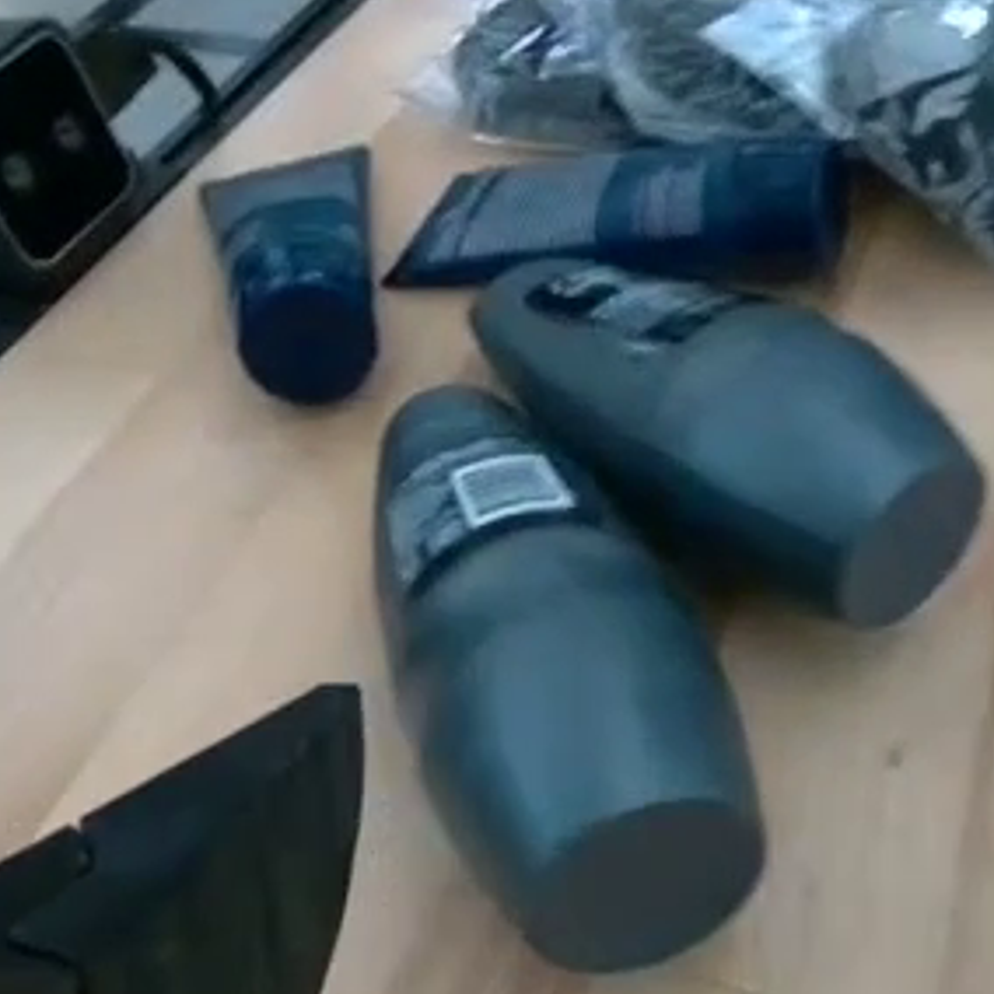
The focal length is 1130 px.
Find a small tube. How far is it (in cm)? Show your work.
Position in the image: (292, 229)
Edge pixels: (233, 301), (369, 268)
Span in pixels = √((369 - 233)² + (301 - 268)²) = 140 px
True span ≈ 2.8 cm
Depth = focal length × true span / span in pixels = 1130 × 2.8 / 140 = 22.6 cm
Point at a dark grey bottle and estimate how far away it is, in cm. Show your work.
Position in the image: (561, 691)
Edge pixels: (408, 730), (694, 615)
Span in pixels = √((694 - 408)² + (730 - 615)²) = 308 px
True span ≈ 4.2 cm
Depth = focal length × true span / span in pixels = 1130 × 4.2 / 308 = 15.4 cm
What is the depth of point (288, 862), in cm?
8.5
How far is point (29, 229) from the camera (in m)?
0.263
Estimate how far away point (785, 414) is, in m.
0.169
